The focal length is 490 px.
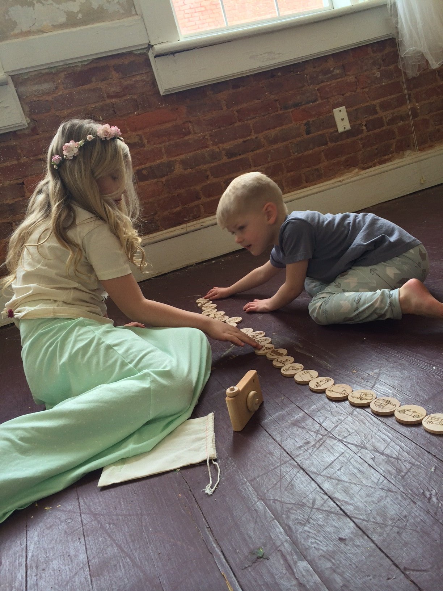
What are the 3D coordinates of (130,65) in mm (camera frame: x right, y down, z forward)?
(-485, -1228, 2596)

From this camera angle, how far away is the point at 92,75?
254 centimetres

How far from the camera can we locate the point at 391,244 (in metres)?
1.54

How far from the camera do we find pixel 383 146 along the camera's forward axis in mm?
3107

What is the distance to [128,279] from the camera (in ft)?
4.78

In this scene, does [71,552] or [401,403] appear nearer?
[71,552]

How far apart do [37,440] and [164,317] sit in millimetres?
575

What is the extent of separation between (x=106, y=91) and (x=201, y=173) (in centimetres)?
66

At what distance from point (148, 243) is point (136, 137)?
1.90 feet

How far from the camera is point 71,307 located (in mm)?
1428

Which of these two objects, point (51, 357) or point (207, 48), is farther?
point (207, 48)

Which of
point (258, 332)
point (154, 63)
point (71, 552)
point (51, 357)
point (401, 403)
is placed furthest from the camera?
point (154, 63)

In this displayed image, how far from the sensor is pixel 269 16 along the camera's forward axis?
287 cm

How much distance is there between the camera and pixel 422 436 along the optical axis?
896mm

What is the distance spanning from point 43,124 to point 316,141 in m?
1.58

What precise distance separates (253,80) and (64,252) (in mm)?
1883

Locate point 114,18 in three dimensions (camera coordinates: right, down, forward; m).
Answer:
(-0.56, -1.44, 2.53)

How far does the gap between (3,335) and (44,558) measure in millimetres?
1844

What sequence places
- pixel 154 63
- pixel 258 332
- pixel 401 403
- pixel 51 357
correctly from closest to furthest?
pixel 401 403 → pixel 51 357 → pixel 258 332 → pixel 154 63

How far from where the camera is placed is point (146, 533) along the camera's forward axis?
2.75ft

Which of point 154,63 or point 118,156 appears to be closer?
point 118,156

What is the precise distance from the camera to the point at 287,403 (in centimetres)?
114

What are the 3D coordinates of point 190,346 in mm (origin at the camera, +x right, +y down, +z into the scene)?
(-89, 147, 1406)
